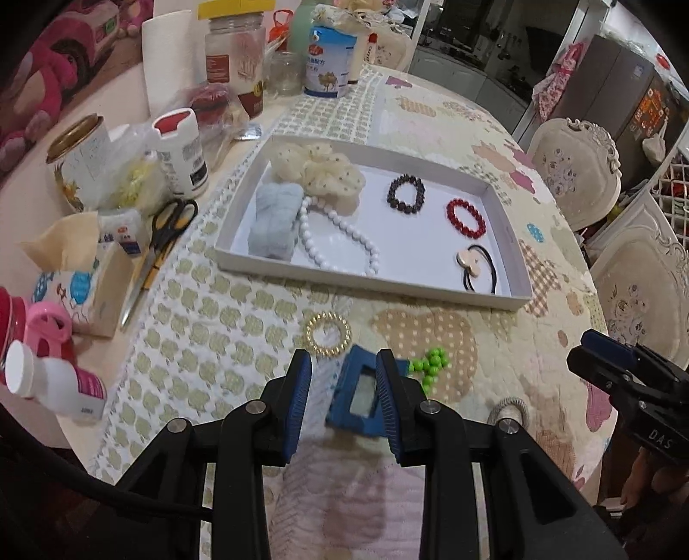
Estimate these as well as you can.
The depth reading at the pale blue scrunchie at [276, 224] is 225 millimetres.
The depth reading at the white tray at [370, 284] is 231 millimetres.
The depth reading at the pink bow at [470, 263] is 282 millimetres.
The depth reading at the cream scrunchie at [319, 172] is 267 millimetres.
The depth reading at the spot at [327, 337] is 223 millimetres.
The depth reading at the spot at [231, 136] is 327 millimetres.
